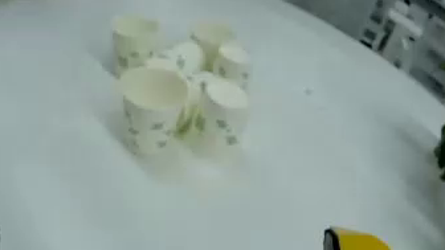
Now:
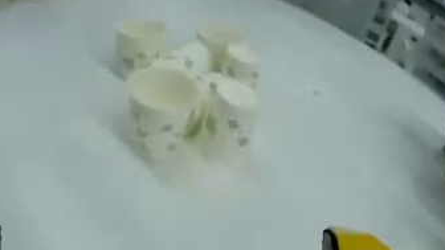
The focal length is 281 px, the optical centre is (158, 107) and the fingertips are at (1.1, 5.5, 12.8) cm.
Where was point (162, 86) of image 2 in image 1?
[153, 86]
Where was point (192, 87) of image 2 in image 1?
[183, 87]
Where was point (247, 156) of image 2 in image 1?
[237, 154]
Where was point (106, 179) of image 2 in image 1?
[99, 174]
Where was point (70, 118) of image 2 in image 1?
[66, 115]
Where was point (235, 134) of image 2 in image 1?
[223, 133]
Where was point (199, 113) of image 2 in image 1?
[188, 112]
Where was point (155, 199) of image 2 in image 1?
[146, 194]
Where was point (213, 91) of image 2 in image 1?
[203, 92]
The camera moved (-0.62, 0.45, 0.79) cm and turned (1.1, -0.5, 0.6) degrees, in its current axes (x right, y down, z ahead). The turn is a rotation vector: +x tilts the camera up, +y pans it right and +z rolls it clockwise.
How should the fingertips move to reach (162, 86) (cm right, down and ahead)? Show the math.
In image 1: (153, 86)
Lens distortion: small
Corrected for the turn = (153, 86) rotated by (-1.1, 0.5, -0.6) degrees = (155, 91)
Shift in x = 155 - 162 = -7 px, too small to triangulate
Depth ~ 28.5 cm
Right of the camera = (x - centre x) * depth / focal length = (162 - 158) * 28.5 / 281 = 0.4 cm
Down from the camera = (y - centre y) * depth / focal length = (86 - 107) * 28.5 / 281 = -2.1 cm
Offset = (right, down, depth) - fingertips = (0.4, -2.1, 28.5) - (1.1, 5.5, 12.8) = (-0.7, -7.6, 15.7) cm
Between the fingers? no
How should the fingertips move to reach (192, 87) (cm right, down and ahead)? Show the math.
In image 1: (183, 87)
Lens distortion: small
Corrected for the turn = (183, 87) rotated by (-1.1, 0.5, -0.6) degrees = (185, 92)
Shift in x = 185 - 192 = -7 px, too small to triangulate
Depth ~ 29.1 cm
Right of the camera = (x - centre x) * depth / focal length = (192 - 158) * 29.1 / 281 = 3.5 cm
Down from the camera = (y - centre y) * depth / focal length = (87 - 107) * 29.1 / 281 = -2.1 cm
Offset = (right, down, depth) - fingertips = (3.5, -2.1, 29.1) - (1.1, 5.5, 12.8) = (2.4, -7.6, 16.3) cm
Between the fingers? no
